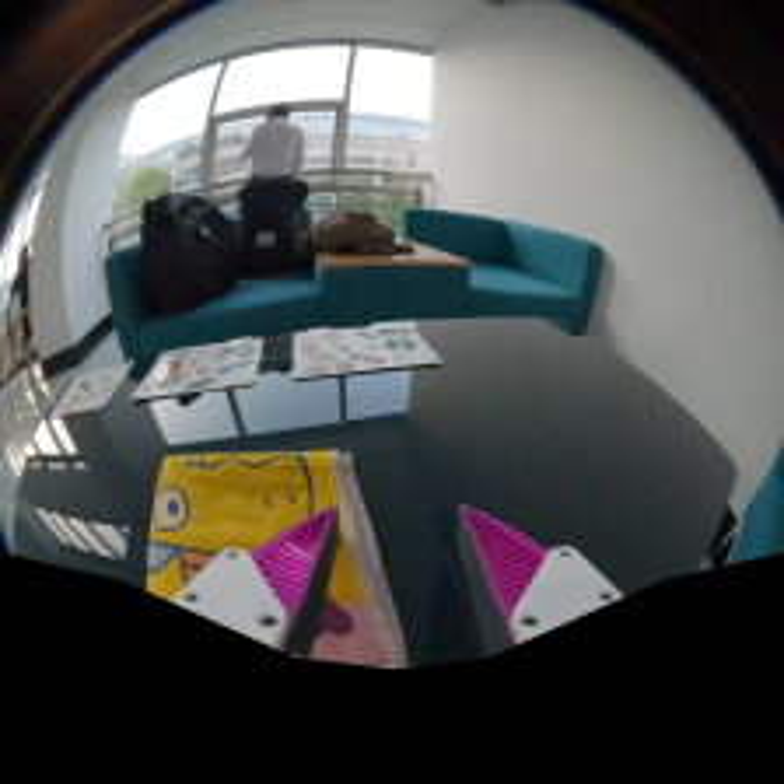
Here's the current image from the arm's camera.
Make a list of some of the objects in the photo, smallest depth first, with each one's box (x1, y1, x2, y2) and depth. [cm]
- yellow cartoon towel: [147, 452, 406, 665], 18.1 cm
- white sticker sheet: [133, 340, 262, 399], 41.7 cm
- white sticker sheet: [294, 322, 444, 378], 47.9 cm
- black backpack: [140, 192, 234, 315], 66.5 cm
- brown jacket: [312, 206, 413, 256], 82.5 cm
- wooden side table: [315, 242, 469, 326], 87.3 cm
- black backpack: [238, 175, 308, 276], 96.2 cm
- teal sofa: [105, 210, 602, 360], 144.3 cm

